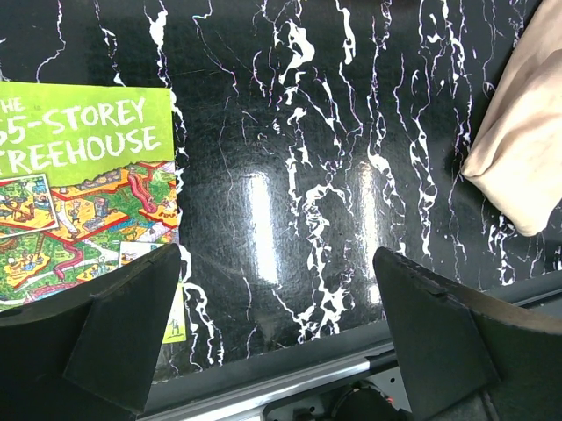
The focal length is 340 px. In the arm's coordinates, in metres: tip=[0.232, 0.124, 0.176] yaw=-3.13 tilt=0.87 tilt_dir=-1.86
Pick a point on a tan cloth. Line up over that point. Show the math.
Tan cloth: pixel (514, 161)
Spot straight below the gripper: (216, 226)
Error right in the image: about 0.329 m
Error up in the image: about 0.071 m
Image right, in the arm's axes = (cos(yaw), sin(yaw)) = (cos(-3.13), sin(-3.13)) = (-1.000, -0.012)
Image up, in the arm's axes = (-sin(yaw), cos(yaw)) = (0.012, -1.000)
Move = error right * image right + error up * image up = 0.329 * (-1.000, -0.012) + 0.071 * (0.012, -1.000) = (-0.328, -0.075) m
New position = tip + move = (0.232, 0.124) + (-0.328, -0.075) = (-0.096, 0.049) m
Distance to move = sqrt((-0.328)^2 + (-0.075)^2) = 0.336 m
Lined up before the move (within 0.02 m)? 0.336 >= 0.02, so no
